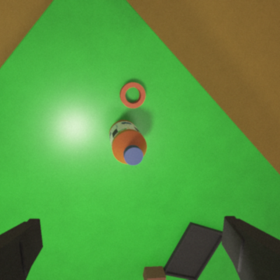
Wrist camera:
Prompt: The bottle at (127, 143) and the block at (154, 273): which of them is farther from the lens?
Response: the block

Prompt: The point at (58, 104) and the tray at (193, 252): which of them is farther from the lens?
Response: the tray at (193, 252)

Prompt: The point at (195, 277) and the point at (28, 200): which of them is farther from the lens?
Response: the point at (195, 277)

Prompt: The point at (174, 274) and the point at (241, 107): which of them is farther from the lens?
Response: the point at (241, 107)

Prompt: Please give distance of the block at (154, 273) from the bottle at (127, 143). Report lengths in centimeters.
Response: approx. 42.4 cm

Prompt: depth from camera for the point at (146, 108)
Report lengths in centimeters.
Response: approx. 43.9 cm

